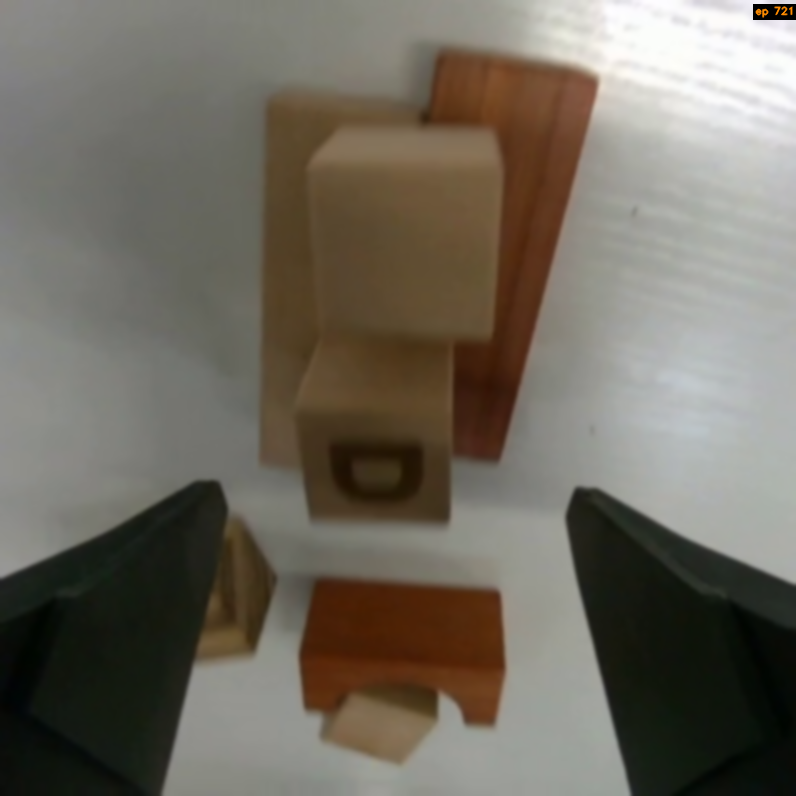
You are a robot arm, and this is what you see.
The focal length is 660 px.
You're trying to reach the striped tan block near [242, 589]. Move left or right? left
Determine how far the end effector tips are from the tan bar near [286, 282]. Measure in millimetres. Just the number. 54
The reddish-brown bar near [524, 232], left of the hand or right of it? right
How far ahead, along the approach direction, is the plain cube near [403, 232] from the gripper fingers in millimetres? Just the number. 6
